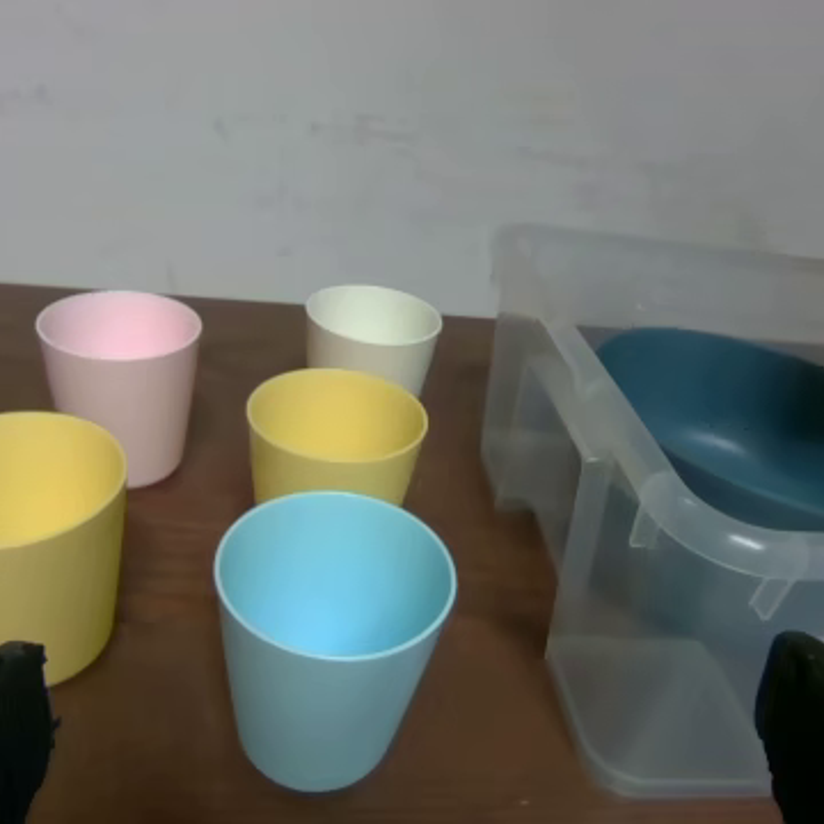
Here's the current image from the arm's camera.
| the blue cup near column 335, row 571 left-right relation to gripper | Left |
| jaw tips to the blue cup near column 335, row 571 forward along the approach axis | 15.1 cm |
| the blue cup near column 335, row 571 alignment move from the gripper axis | 2.0 cm to the left and 10.2 cm down |
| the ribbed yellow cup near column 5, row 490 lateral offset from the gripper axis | 15.1 cm to the left |
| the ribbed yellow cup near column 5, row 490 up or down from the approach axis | Down |
